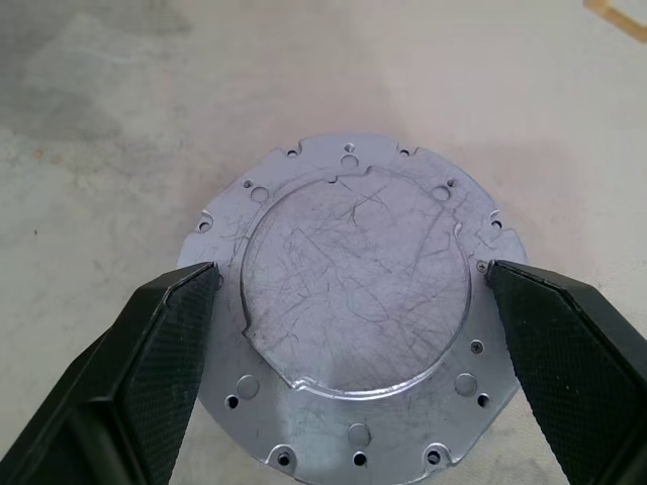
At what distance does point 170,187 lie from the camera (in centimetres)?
15.6

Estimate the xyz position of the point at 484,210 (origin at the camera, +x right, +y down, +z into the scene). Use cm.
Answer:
(4.6, -0.9, 10.9)

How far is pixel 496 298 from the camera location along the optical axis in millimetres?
94

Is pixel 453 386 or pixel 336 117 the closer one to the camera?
pixel 453 386

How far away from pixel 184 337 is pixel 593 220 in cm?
14.2

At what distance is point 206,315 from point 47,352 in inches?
2.94

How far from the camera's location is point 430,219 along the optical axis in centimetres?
10.6

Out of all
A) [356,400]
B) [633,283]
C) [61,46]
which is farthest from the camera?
[61,46]

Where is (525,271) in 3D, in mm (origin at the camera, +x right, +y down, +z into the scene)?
(45, 6, 85)

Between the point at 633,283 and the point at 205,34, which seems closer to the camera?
the point at 633,283

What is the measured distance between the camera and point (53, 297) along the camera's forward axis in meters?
0.137

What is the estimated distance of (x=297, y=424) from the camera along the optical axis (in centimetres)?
8.7

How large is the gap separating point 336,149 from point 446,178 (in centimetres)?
3.3

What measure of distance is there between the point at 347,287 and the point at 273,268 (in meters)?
0.019

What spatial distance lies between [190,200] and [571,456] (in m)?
0.137

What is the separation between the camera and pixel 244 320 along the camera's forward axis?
0.316 ft

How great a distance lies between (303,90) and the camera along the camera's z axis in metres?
0.174

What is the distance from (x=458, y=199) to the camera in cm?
11.0

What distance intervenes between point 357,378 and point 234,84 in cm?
14.1

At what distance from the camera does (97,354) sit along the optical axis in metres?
0.061

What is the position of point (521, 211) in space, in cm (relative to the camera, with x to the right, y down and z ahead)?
(7.3, -1.1, 14.3)

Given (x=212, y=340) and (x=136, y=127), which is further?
(x=136, y=127)

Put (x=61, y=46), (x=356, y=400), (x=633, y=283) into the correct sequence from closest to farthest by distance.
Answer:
(x=356, y=400), (x=633, y=283), (x=61, y=46)
